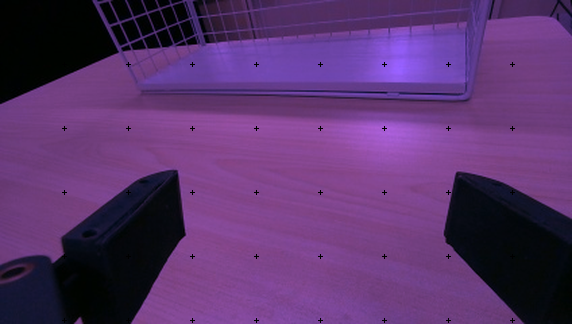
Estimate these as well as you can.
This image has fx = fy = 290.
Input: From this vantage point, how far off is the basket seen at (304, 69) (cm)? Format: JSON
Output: {"estimate_cm": 34.1}
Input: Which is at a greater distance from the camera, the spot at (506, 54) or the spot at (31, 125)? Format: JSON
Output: {"estimate": "spot at (31, 125)"}
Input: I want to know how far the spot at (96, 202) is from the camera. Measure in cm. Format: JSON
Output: {"estimate_cm": 22.4}
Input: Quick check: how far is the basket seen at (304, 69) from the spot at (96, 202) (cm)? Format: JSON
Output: {"estimate_cm": 24.7}
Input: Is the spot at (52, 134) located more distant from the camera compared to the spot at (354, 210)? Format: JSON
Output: {"estimate": true}
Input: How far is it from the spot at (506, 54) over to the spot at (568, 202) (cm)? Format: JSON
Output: {"estimate_cm": 20.7}
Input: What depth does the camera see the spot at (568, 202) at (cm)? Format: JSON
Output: {"estimate_cm": 14.6}
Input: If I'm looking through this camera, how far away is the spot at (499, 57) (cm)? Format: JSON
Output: {"estimate_cm": 28.8}
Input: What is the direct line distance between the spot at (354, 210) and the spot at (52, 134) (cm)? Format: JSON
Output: {"estimate_cm": 37.6}
